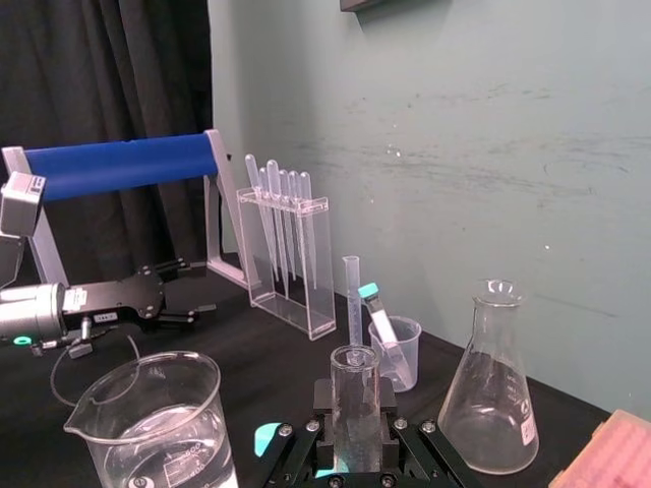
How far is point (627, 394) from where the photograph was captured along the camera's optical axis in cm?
61.2

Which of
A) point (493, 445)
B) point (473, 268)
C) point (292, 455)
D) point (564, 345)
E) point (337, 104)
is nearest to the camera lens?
point (292, 455)

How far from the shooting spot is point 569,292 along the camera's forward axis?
2.101 feet

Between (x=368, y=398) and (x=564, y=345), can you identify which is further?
(x=564, y=345)

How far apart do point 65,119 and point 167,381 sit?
102.1 cm

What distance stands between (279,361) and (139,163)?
36.6 centimetres

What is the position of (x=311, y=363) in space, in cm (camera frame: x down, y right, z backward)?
(14.5, -1.9, -50.3)

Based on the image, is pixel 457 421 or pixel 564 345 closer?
pixel 457 421

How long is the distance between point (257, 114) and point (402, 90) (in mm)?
598

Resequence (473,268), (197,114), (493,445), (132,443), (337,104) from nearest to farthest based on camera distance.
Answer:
1. (132,443)
2. (493,445)
3. (473,268)
4. (337,104)
5. (197,114)

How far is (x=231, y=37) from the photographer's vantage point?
127.1cm

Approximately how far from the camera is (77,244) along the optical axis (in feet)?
3.682

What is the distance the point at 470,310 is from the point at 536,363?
0.149 metres

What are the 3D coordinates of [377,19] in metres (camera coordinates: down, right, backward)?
(-0.463, 0.103, -0.806)

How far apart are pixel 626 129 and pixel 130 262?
1.173 metres

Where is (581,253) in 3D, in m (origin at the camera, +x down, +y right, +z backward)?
(0.008, 0.391, -0.611)

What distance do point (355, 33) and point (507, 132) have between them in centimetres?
41.7

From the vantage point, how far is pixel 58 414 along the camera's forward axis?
0.442 m

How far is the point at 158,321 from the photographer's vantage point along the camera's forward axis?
1.382 feet

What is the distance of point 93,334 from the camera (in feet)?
1.446

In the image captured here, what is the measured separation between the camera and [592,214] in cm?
58.5

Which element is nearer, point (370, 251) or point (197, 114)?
point (370, 251)

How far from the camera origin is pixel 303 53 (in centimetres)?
101.7
